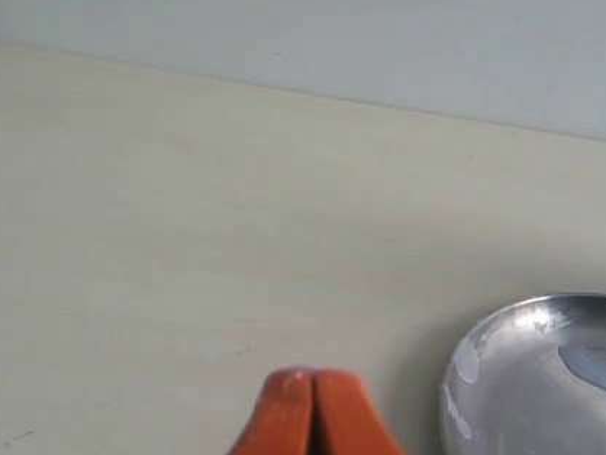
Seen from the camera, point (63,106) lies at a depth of 0.571 m.
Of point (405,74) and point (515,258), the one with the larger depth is point (405,74).
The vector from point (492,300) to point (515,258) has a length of 0.058 m.
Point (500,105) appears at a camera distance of 0.666 m.
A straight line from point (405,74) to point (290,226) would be 0.247 m long.
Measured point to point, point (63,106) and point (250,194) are 0.182 m apart.
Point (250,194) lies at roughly 0.502 m from the camera.
